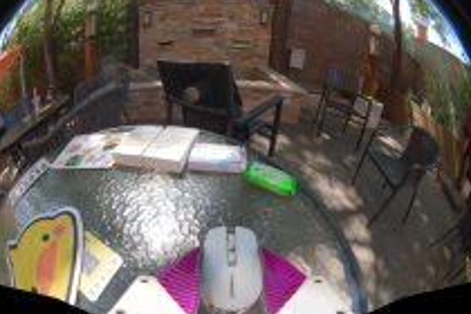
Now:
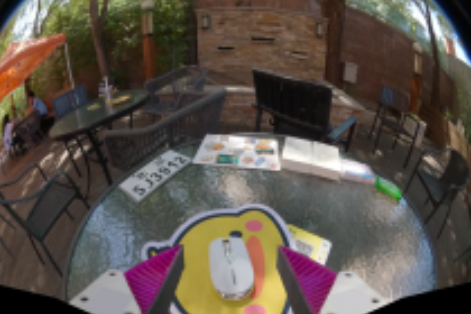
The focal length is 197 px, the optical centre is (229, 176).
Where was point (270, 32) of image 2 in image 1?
[211, 23]
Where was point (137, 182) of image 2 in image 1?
[16, 191]
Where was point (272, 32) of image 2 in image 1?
[214, 23]
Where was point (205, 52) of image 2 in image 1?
[145, 49]
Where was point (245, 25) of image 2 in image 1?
[186, 19]
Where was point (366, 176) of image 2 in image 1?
[229, 162]
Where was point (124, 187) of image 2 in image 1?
[10, 196]
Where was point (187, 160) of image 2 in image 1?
[47, 165]
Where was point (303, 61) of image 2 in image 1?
[246, 50]
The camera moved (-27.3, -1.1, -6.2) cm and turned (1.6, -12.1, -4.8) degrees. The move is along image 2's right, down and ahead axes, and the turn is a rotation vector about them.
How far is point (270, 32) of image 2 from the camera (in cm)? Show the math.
Match in image 1: (211, 23)
Lens distortion: too large to triangulate
Depth by eye ≈ 296.4 cm
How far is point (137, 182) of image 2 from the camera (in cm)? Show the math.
Match in image 1: (16, 191)
Lens distortion: too large to triangulate
Depth by eye ≈ 41.0 cm
